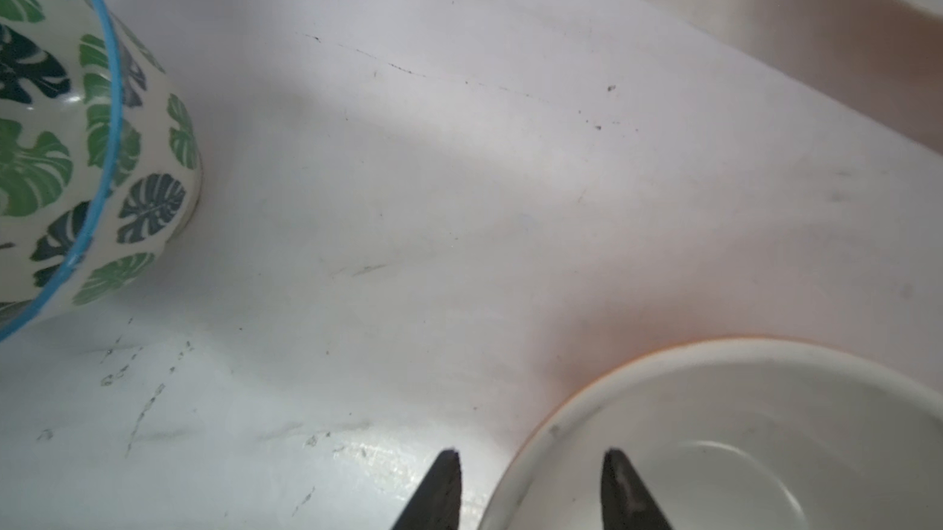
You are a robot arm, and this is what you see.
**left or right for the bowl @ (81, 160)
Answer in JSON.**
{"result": "left"}

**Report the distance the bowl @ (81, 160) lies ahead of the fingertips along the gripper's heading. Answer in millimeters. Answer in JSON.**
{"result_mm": 102}

